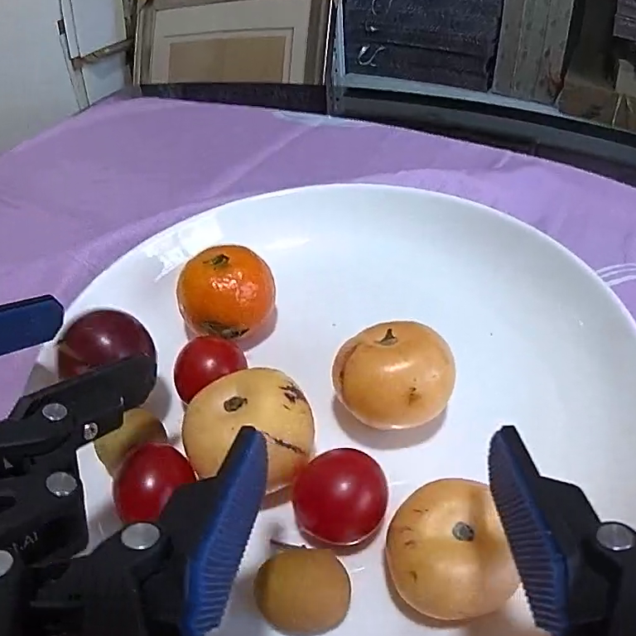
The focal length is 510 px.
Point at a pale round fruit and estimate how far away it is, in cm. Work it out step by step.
Location: (395, 374)
Edges: (333, 375), (455, 375)
Size in pixels = 455 − 333 = 122 px
True size ≈ 4.3 cm
Distance from the camera = focal length × true size ÷ size in pixels = 510 × 4.3 ÷ 122 = 18.0 cm
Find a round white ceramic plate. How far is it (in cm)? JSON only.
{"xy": [551, 355], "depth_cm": 21.6}
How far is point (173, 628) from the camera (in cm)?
6.0
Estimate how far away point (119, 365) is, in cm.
14.1
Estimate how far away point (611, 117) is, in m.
1.025
